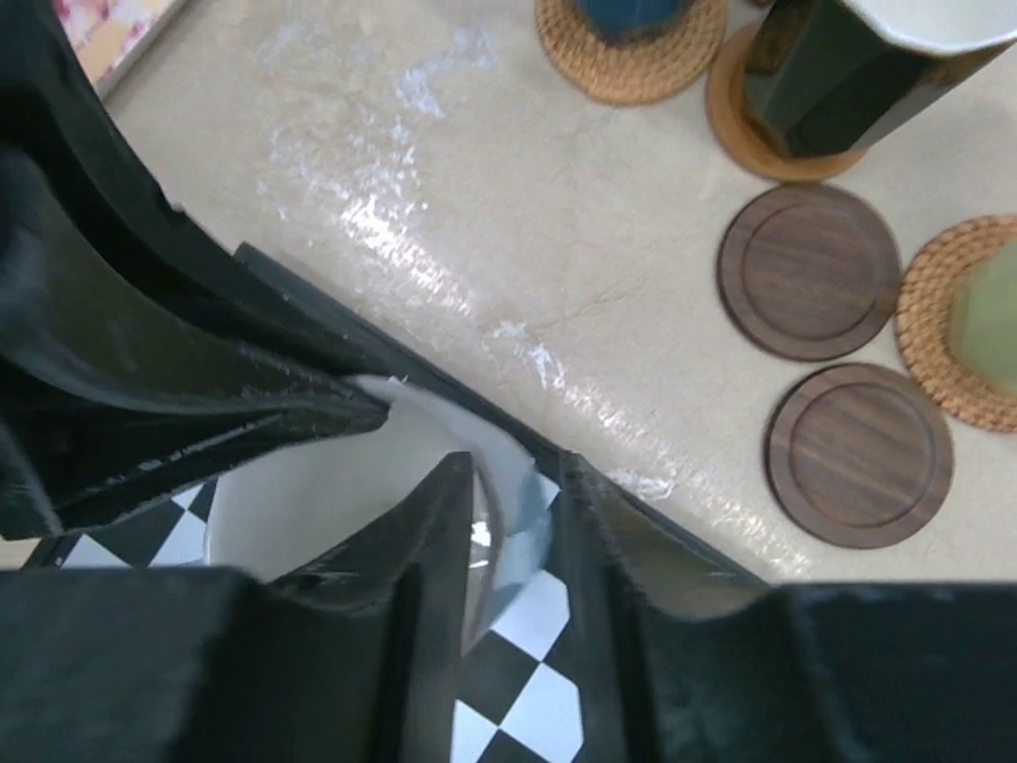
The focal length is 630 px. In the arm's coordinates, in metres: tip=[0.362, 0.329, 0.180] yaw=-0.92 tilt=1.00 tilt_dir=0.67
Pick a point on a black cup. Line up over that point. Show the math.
Black cup: at (828, 86)
Going straight down, the gripper lands at: (530, 467)
Offset right in the image ~ 0.116 m
Offset up in the image ~ 0.143 m
Image right, in the arm's axes = (cos(yaw), sin(yaw)) = (cos(-0.92), sin(-0.92)) = (0.606, -0.796)
Image up, in the arm's axes = (-sin(yaw), cos(yaw)) = (0.796, 0.606)
Move = offset right * image right + offset up * image up = 0.116 * (0.606, -0.796) + 0.143 * (0.796, 0.606) = (0.184, -0.006) m
Goal = tip + move = (0.362, 0.329) + (0.184, -0.006) = (0.546, 0.323) m
Distance to move = sqrt(0.184**2 + (-0.006)**2) = 0.184 m
Already lined up (within 0.02 m)? 0.184 >= 0.02, so no
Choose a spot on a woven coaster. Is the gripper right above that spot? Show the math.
Woven coaster: at (638, 72)
Going straight down, the gripper lands at: (530, 467)
Offset right in the image ~ 0.056 m
Offset up in the image ~ 0.199 m
Image right, in the arm's axes = (cos(yaw), sin(yaw)) = (cos(-0.92), sin(-0.92)) = (0.606, -0.796)
Image up, in the arm's axes = (-sin(yaw), cos(yaw)) = (0.796, 0.606)
Move = offset right * image right + offset up * image up = 0.056 * (0.606, -0.796) + 0.199 * (0.796, 0.606) = (0.192, 0.076) m
Goal = tip + move = (0.362, 0.329) + (0.192, 0.076) = (0.554, 0.405) m
Distance to move = sqrt(0.192**2 + 0.076**2) = 0.206 m
Lined up (within 0.02 m)? 0.206 >= 0.02, so no
